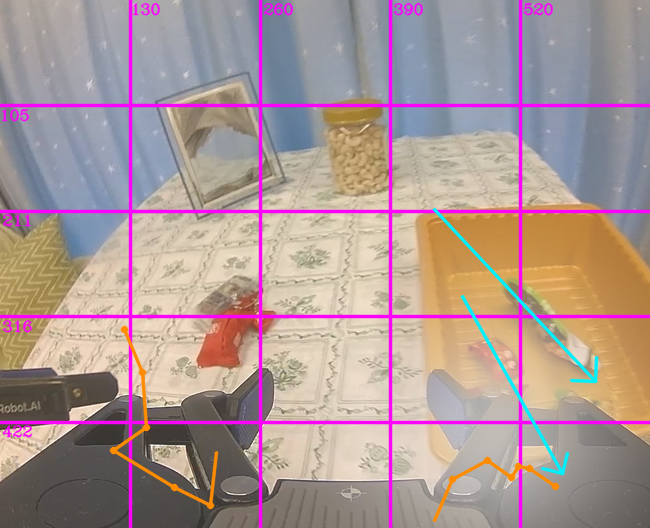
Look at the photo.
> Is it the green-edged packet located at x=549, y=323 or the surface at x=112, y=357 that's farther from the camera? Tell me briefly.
The surface at x=112, y=357, by depth.
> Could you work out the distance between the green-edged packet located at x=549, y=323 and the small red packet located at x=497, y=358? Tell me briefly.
I get 58 millimetres.
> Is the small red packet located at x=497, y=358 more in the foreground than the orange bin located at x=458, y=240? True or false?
True.
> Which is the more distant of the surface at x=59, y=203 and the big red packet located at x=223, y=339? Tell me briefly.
The surface at x=59, y=203 sits farther back.
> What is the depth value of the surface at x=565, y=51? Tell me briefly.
I'd say 670 millimetres.
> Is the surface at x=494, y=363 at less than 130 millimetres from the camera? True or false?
False.
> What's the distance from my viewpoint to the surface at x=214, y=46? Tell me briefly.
767 millimetres or so.
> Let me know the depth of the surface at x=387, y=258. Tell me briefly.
The depth is 441 millimetres.
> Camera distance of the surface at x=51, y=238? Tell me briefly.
Its depth is about 895 millimetres.
